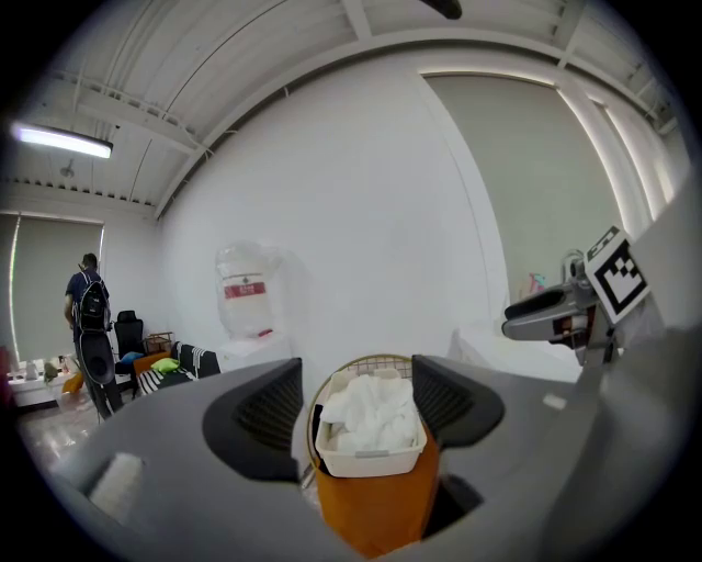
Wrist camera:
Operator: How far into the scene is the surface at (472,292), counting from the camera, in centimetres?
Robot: Around 55.8 cm
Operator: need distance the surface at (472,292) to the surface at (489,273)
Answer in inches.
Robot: Around 4.1 in
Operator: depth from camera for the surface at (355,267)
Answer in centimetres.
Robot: Around 70.0 cm
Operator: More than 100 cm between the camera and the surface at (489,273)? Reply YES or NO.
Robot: NO
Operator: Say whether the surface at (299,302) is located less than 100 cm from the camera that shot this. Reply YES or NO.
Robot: YES
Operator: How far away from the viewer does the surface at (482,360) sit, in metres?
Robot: Around 0.350 m
